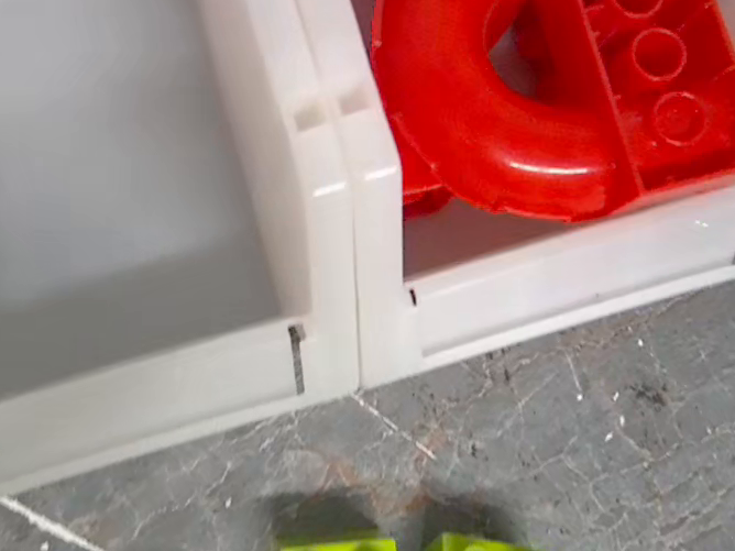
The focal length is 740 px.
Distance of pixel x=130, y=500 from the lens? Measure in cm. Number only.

21.1

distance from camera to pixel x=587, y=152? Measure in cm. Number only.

20.6

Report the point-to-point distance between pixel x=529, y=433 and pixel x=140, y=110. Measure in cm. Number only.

15.2

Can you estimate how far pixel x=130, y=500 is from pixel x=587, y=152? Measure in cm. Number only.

15.3

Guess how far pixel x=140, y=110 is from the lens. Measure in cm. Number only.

22.9

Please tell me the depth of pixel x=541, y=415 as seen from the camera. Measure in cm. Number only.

24.3

